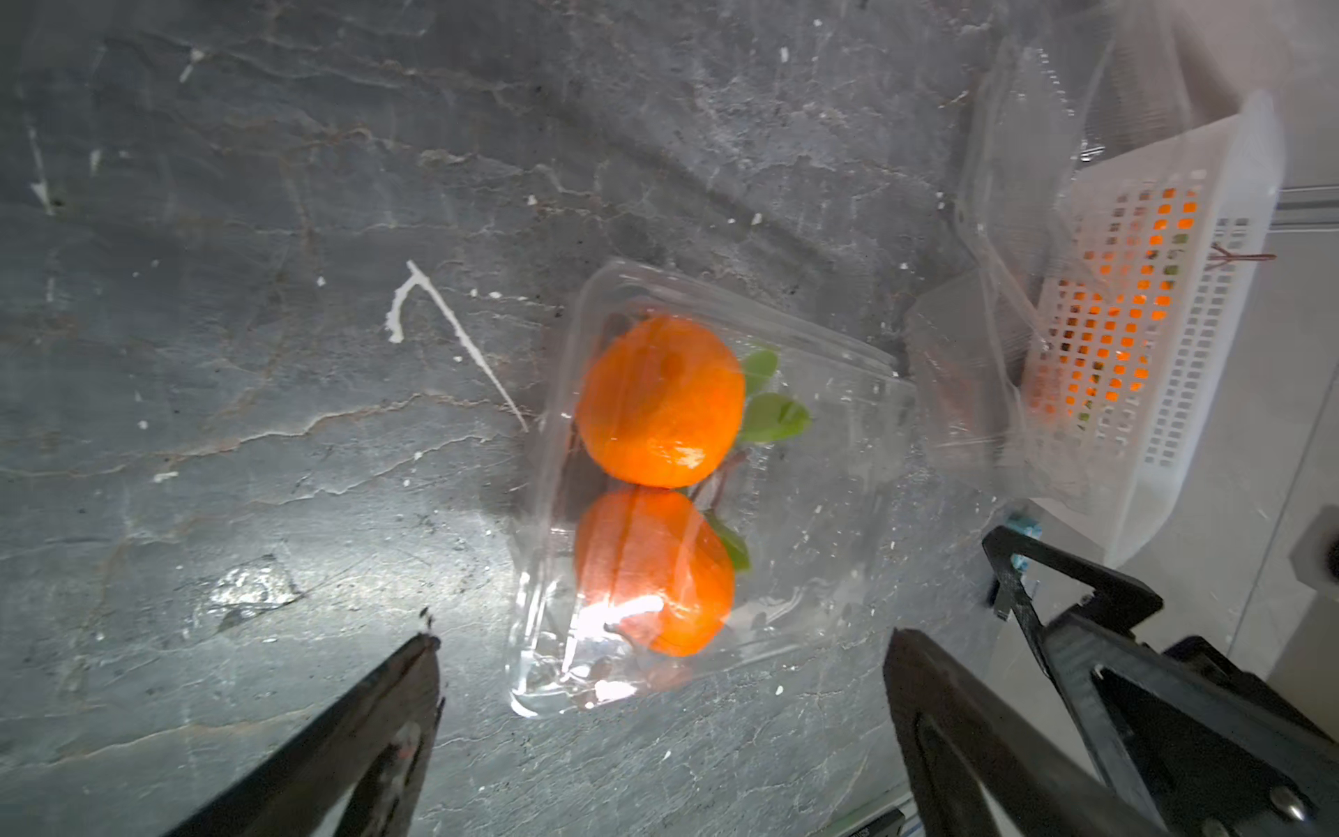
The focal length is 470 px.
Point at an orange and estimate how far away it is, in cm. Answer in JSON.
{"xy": [662, 393], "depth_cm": 15.2}
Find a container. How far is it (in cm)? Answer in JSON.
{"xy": [797, 495], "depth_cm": 29.9}
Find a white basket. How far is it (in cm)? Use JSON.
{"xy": [1123, 376], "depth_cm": 37.4}
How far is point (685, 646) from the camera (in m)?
0.173
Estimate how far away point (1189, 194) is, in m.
0.338
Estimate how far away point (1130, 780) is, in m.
0.157
